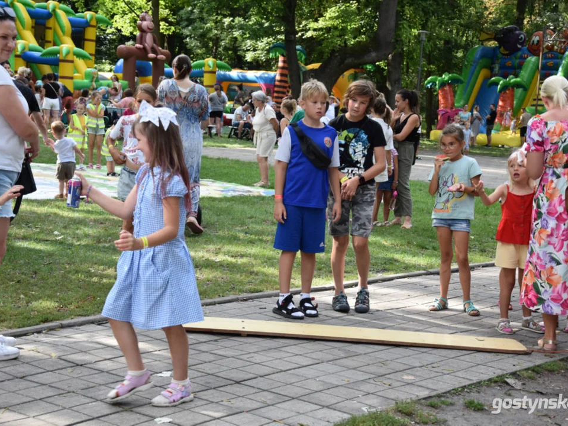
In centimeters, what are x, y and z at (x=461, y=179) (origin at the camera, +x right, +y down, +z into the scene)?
(159, -30, 703)

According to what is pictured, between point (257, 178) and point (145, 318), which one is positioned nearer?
point (145, 318)

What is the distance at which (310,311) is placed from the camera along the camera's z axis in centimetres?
673

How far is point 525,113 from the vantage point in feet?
97.9

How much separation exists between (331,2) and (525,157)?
32.6 meters

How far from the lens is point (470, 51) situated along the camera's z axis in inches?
1455

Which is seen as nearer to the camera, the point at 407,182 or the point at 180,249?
the point at 180,249

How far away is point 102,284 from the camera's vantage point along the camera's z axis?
23.9ft

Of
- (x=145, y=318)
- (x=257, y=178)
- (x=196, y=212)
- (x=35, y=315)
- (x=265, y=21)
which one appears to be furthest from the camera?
(x=265, y=21)

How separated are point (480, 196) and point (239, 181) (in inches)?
375

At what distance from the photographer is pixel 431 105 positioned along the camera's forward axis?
139ft

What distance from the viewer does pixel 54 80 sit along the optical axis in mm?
25081

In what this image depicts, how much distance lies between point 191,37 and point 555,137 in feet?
152

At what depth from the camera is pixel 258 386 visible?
483 cm

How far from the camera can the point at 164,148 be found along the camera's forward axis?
4394 millimetres

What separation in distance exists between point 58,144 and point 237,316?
601 centimetres

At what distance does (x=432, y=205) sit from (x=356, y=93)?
7.81m

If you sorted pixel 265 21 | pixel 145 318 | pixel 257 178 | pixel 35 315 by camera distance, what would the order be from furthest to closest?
pixel 265 21 > pixel 257 178 > pixel 35 315 > pixel 145 318

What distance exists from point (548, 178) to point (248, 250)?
4.25 metres

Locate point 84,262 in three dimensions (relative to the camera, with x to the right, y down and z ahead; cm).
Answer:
(-205, 51, 812)

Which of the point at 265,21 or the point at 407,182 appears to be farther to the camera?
the point at 265,21

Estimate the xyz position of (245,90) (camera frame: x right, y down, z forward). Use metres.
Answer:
(-1.83, -5.79, 37.12)

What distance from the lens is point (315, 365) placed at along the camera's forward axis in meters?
5.33
